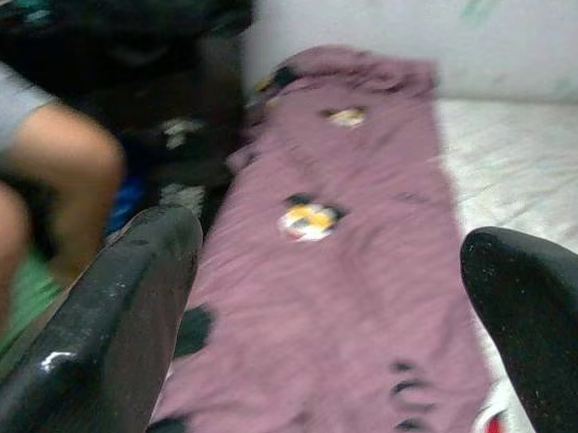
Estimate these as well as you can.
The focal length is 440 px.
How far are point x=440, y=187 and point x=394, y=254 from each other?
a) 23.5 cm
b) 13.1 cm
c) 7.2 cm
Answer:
a)
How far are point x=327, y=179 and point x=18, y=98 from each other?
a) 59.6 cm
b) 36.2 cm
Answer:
a)
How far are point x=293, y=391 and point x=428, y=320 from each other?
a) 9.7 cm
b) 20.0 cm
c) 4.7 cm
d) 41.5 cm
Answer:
b)
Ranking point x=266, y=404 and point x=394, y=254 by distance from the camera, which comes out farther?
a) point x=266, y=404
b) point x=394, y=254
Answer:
b)
